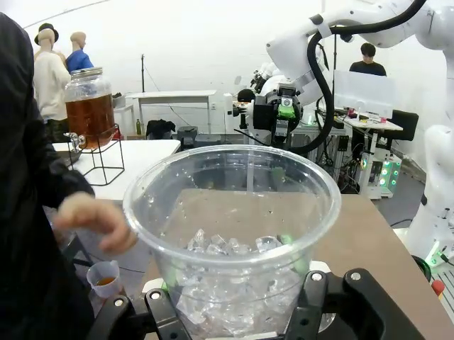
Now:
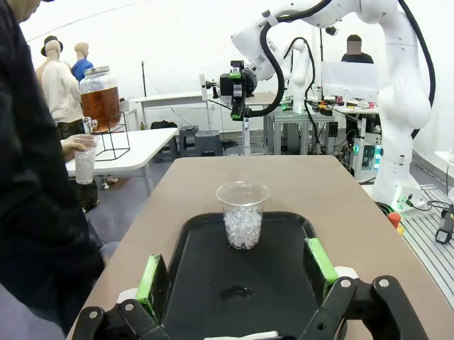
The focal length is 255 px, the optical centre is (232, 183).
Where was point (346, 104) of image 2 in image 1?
[358, 117]
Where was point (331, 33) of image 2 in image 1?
[346, 40]
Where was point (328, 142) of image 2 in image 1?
[336, 157]
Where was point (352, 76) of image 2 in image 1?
[368, 88]
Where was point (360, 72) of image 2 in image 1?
[375, 85]
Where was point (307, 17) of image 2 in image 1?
[369, 33]
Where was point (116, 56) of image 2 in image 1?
[115, 48]
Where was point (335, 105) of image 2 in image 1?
[346, 117]
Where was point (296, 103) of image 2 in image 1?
[307, 112]
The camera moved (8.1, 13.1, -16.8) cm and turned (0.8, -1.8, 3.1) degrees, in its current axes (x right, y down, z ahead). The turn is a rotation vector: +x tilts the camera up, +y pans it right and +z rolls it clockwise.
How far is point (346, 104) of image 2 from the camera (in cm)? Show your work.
Same point in image 1: (358, 117)
Lens distortion: too large to triangulate
Depth by eye ~ 230.2 cm
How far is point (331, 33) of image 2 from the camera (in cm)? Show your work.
Same point in image 1: (346, 40)
Lens distortion: too large to triangulate
Depth by eye ~ 235.6 cm
